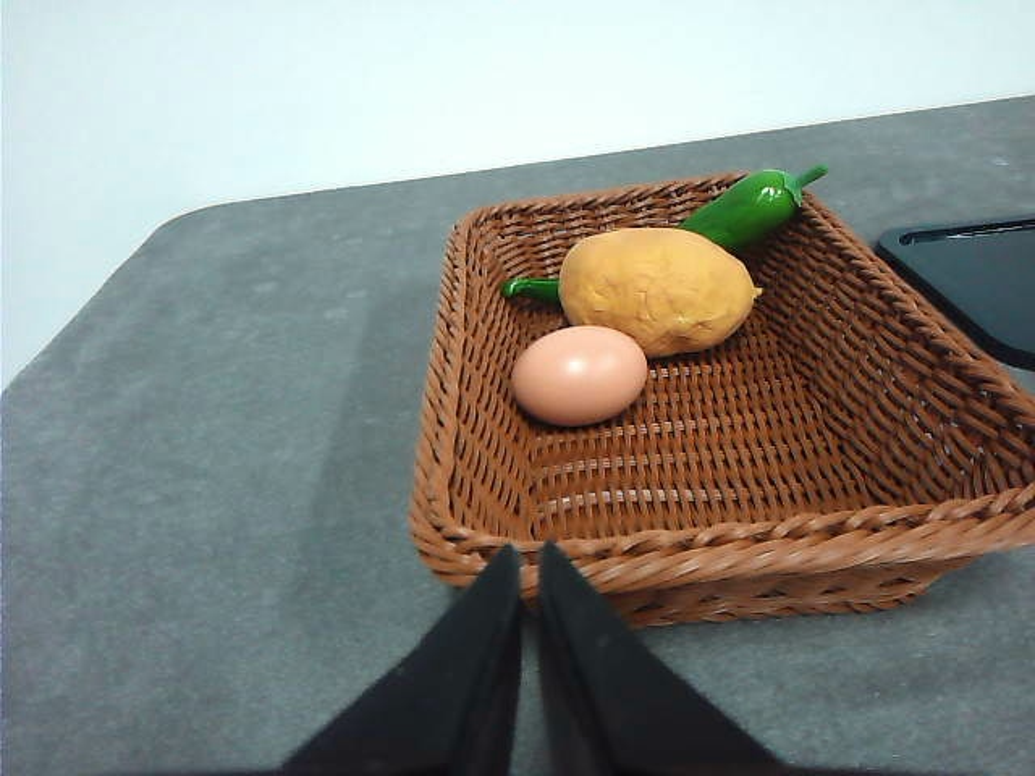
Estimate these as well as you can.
Which horizontal direction does the pale pink egg-shaped fruit at (x=576, y=375) take toward the green chili pepper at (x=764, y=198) in this image, right or left?
[A] left [B] right
=> B
Fingers open to 2.5 centimetres. Is the pale pink egg-shaped fruit at (x=576, y=375) narrow enough for them?
[A] No [B] Yes
=> A
Which way, left or right, should the brown wicker basket at (x=825, y=461) be dragged across the image to reach the pale pink egg-shaped fruit at (x=576, y=375)?
[A] left [B] right
=> A
To get the pale pink egg-shaped fruit at (x=576, y=375) to the green chili pepper, which way does it have to go in the frame: down or up?
[A] down [B] up
=> B
To put the green chili pepper at the brown wicker basket at (x=825, y=461), which way in the frame must it move? Select up or down.
[A] up [B] down
=> B
